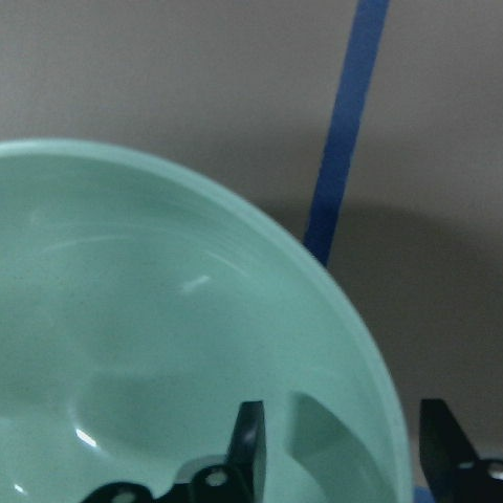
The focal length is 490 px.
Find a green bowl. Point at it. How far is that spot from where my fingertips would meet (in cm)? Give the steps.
Where the fingertips would meet: pixel (341, 427), depth ≈ 16.0 cm
Green bowl: pixel (138, 303), depth ≈ 16.7 cm
Ahead = object depth − fingertip depth = 16.7 − 16.0 = 0.7 cm
Right of the fingertips ≈ -6.9 cm
Down from the fingertips ≈ -4.0 cm
Distance = √(ahead² + right² + down²) = √(0.7² + (-6.9)² + (-4.0)²) = 8.0 cm
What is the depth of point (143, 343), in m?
0.17
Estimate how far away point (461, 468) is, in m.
0.12
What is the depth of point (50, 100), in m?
0.17
